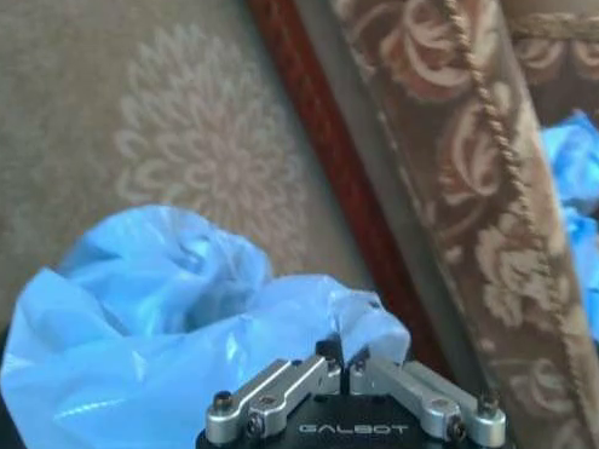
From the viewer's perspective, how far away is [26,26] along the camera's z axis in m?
0.525

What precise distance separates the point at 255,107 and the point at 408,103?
344 mm

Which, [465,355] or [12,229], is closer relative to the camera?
[12,229]

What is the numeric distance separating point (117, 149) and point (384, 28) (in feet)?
1.396

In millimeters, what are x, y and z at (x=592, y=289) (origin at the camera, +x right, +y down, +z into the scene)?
(732, 123, 939)

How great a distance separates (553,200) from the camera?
717 millimetres

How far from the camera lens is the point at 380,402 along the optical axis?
14.6 centimetres

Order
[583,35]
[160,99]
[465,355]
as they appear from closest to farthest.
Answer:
1. [160,99]
2. [465,355]
3. [583,35]

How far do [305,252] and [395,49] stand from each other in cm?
39.5

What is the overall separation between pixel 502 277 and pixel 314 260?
393mm

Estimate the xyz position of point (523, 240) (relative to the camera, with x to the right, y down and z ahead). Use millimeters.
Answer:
(405, 21, 688)

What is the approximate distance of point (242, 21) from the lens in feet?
2.845

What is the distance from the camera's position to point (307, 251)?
891 mm

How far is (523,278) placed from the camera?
714 millimetres

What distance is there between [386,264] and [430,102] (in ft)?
1.120

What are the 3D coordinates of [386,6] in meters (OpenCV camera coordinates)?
(0.135, -0.252, 0.596)

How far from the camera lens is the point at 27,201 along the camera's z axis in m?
0.489

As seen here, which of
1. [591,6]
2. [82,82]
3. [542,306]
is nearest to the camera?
[82,82]

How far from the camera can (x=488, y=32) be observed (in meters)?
0.600

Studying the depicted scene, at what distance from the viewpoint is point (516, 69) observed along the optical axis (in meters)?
0.650

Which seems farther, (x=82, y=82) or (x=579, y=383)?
(x=579, y=383)

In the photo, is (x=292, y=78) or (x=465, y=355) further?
(x=465, y=355)

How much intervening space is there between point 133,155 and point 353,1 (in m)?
0.382
